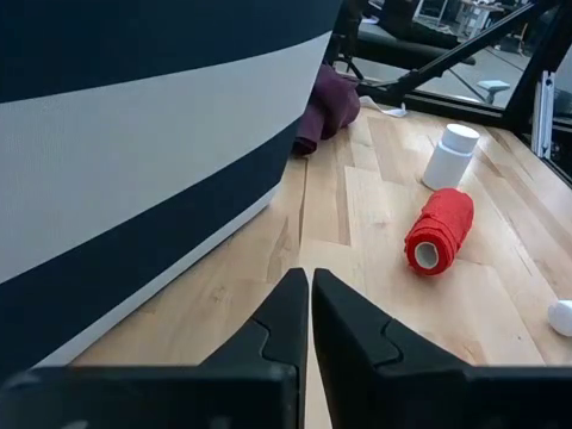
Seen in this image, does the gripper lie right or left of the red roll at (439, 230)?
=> left
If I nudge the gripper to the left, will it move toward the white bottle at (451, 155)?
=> No.
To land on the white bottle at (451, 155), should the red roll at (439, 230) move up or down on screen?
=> up
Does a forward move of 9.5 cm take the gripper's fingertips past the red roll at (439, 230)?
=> No.
